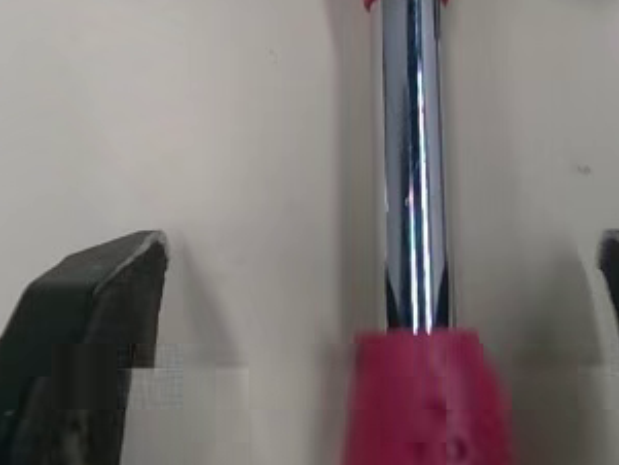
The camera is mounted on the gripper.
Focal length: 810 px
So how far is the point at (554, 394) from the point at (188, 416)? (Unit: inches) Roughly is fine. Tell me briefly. 2 inches
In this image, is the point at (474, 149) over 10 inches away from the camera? No
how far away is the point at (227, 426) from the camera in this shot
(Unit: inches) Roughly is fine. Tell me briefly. Somewhere near 4 inches.
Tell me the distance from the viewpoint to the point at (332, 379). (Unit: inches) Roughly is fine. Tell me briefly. Around 4 inches.
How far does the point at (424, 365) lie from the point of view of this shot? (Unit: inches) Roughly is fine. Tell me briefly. Depth: 4 inches.
